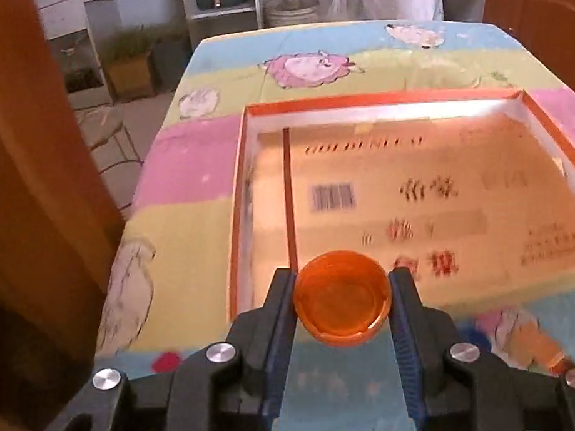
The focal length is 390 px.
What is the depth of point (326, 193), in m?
0.305
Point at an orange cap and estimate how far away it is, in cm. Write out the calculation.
Location: (342, 297)
Edges: (342, 250), (342, 346)
Size in the image = 346 - 250 = 96 px
Actual size ≈ 2.9 cm
Depth = focal length · actual size / size in the image = 390 · 2.9 / 96 = 11.8 cm
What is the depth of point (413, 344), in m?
0.080
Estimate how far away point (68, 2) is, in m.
1.294
